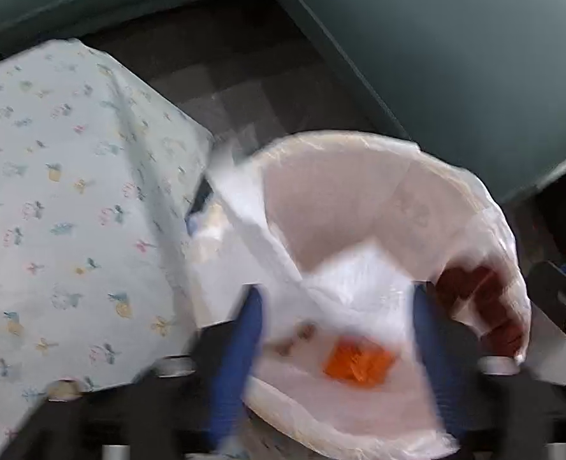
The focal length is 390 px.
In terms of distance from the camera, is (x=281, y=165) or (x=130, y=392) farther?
(x=281, y=165)

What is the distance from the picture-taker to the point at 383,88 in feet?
1.83

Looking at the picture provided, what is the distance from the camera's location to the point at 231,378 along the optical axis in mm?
86

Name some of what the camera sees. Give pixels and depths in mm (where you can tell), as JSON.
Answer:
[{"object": "floral tablecloth", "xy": [16, 170], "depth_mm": 301}, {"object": "orange scrap", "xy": [357, 365]}, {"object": "white paper towel", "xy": [354, 279]}, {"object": "white liner", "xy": [462, 183], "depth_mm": 306}]

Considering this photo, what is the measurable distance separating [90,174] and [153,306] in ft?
0.42

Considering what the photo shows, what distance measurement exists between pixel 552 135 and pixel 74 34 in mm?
983

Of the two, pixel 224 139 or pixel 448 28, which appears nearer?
pixel 448 28

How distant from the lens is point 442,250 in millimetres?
350

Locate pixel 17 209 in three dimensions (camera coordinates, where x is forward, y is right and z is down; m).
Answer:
(0.286, -0.233, -0.011)

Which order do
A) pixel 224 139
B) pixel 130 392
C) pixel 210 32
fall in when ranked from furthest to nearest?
pixel 210 32 → pixel 224 139 → pixel 130 392

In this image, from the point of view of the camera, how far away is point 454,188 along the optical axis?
12.26 inches

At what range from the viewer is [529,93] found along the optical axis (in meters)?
0.48

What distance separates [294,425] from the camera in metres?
0.22

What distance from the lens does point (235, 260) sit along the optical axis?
28.1 cm

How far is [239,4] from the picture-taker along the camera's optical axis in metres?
1.09

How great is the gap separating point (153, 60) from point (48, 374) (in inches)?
36.73

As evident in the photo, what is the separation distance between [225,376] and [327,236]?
1.186ft

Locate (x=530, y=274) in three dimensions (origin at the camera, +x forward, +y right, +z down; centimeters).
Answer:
(14.4, 10.5, 2.2)
